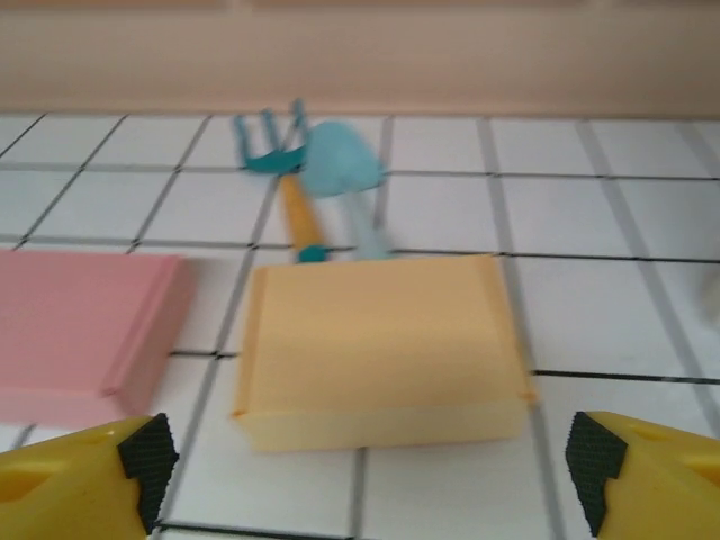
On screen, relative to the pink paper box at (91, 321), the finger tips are lower.
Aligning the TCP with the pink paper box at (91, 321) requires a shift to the left.
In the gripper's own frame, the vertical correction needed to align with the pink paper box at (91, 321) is 6.8cm down.
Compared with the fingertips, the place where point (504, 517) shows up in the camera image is lower.
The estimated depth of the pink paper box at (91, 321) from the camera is 26.0cm.
